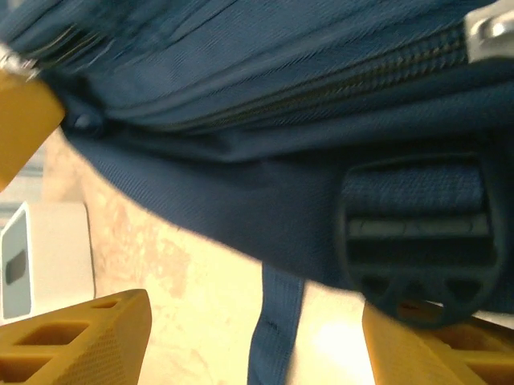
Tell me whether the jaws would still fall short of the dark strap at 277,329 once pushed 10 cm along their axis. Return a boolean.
false

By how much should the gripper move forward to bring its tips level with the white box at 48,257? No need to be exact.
0.20 m in the pointing direction.

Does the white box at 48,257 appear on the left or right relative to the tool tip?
Left, I think.

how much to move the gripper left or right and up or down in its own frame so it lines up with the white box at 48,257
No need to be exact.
Move 0.22 m left and 0.13 m down.

